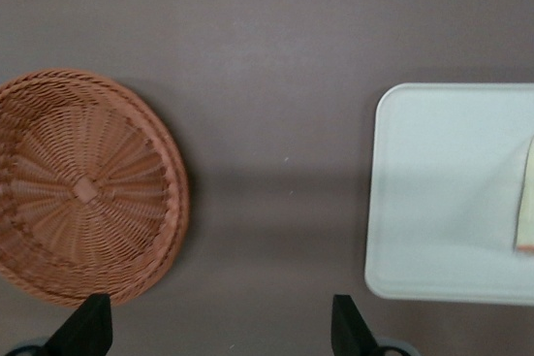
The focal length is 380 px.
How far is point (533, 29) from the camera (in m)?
0.415
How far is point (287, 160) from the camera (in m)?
0.469
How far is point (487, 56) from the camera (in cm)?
42.4
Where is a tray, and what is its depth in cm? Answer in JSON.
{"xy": [444, 185], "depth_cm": 45.5}
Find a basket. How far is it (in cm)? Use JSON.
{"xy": [71, 185], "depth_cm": 48.8}
